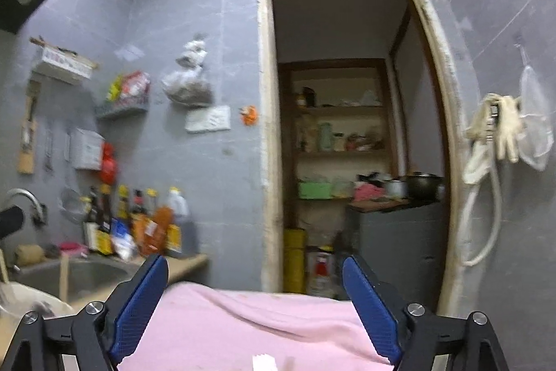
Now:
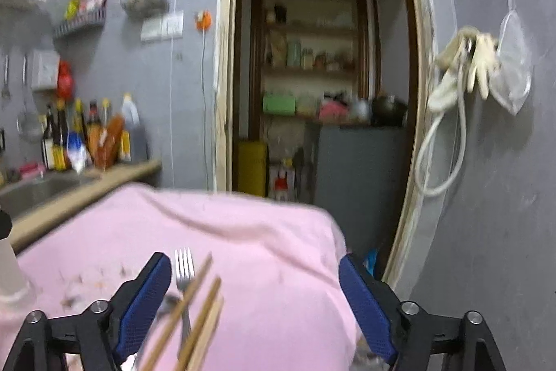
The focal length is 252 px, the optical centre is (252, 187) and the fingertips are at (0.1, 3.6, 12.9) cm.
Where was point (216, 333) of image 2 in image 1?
out of view
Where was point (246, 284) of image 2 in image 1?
out of view
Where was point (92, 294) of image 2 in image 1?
out of view
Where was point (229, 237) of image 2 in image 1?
[302, 337]
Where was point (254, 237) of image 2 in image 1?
[328, 336]
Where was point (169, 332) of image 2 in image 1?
out of view
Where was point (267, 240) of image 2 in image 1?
[341, 339]
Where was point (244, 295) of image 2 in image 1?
out of view
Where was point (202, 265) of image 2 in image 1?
[283, 367]
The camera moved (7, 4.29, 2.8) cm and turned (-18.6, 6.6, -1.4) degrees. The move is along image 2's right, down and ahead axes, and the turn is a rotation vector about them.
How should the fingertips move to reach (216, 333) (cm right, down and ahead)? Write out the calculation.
Same point in image 1: out of view, so can't triangulate
Estimated depth ~ 21.7 cm
Right of the camera ~ -3.5 cm
Down from the camera ~ 14.4 cm
Offset = (right, down, depth) - fingertips = (-3.5, 14.4, 21.7) - (0.1, 3.6, 12.9) = (-3.6, 10.8, 8.8) cm
Between the fingers? no
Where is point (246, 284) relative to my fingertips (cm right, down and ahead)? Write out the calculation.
Same point in image 1: out of view, so can't triangulate
Estimated depth ~ 29.2 cm
Right of the camera ~ -0.7 cm
Down from the camera ~ 11.9 cm
Offset = (right, down, depth) - fingertips = (-0.7, 11.9, 29.2) - (0.1, 3.6, 12.9) = (-0.8, 8.3, 16.3) cm
Between the fingers? no
